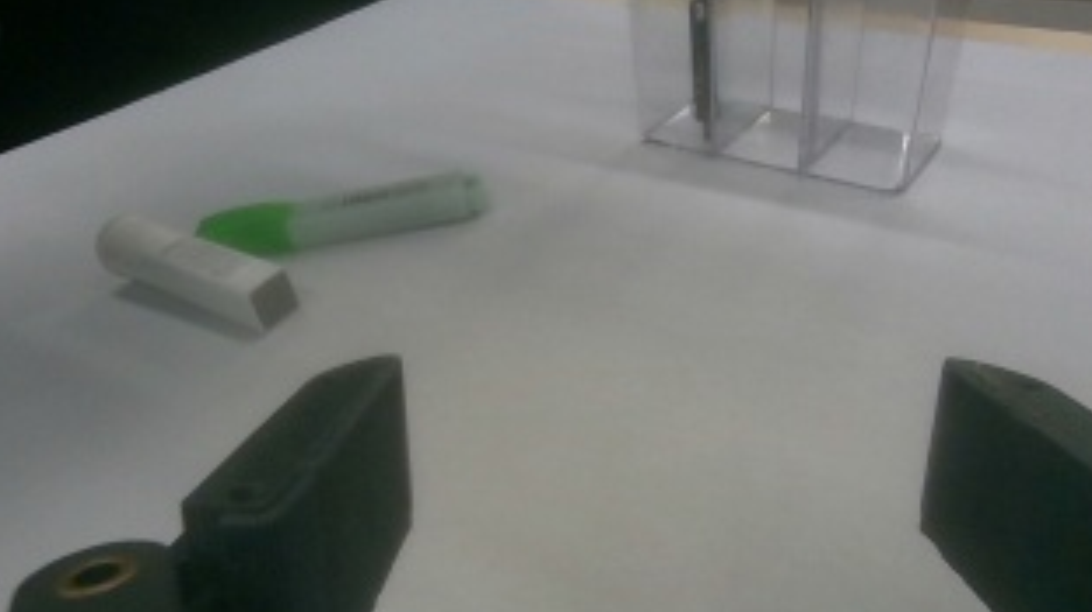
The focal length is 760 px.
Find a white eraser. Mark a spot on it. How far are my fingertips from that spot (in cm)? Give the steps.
Where the fingertips would meet: pixel (657, 394), depth ~ 11.2 cm
White eraser: pixel (225, 281), depth ~ 27.0 cm
Forward = object depth - fingertip depth = 27.0 - 11.2 = 15.8 cm
Right of the fingertips ~ -14.1 cm
Down from the fingertips ~ -3.1 cm
Straight-line distance = sqrt(forward**2 + right**2 + down**2) = sqrt(15.8**2 + (-14.1)**2 + (-3.1)**2) = 21.4 cm
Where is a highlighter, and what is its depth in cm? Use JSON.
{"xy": [267, 229], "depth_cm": 31.6}
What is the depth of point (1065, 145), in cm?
32.6
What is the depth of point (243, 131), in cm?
42.4
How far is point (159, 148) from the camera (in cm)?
41.7
